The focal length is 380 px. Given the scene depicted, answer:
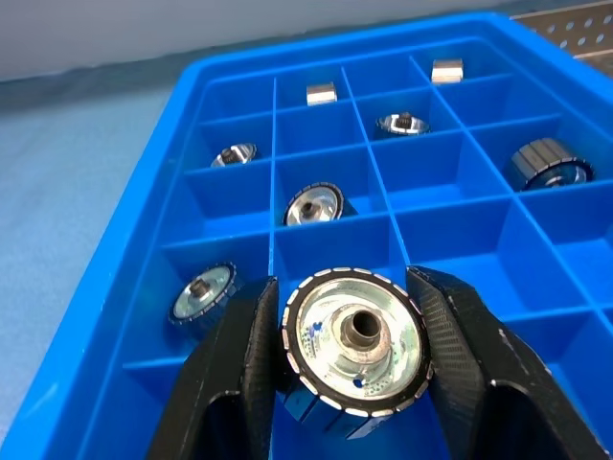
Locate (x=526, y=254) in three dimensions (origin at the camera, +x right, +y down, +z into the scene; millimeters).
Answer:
(86, 9, 148)

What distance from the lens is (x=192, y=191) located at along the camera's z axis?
0.200 meters

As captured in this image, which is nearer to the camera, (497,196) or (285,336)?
(285,336)

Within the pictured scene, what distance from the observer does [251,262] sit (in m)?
0.166

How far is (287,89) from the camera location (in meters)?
0.247

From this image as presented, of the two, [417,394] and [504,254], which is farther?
[504,254]

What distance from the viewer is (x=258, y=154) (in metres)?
0.228

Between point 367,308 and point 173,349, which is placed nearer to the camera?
point 367,308

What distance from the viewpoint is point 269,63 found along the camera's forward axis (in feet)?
0.800

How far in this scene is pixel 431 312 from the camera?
9.1 centimetres

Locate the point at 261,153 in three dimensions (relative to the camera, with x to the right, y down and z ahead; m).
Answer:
(-0.029, -0.048, 0.231)

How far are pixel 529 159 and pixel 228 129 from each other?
160 millimetres

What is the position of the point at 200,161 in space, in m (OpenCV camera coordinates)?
(-0.062, -0.041, 0.216)

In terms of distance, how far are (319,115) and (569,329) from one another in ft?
0.525

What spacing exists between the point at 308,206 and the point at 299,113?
0.069 meters

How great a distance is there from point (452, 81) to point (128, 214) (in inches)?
7.28

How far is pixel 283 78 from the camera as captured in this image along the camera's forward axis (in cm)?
24.4

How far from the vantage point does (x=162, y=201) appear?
16.6 cm

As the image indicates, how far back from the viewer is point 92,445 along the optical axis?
0.313 feet

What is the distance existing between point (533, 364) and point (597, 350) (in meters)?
0.069
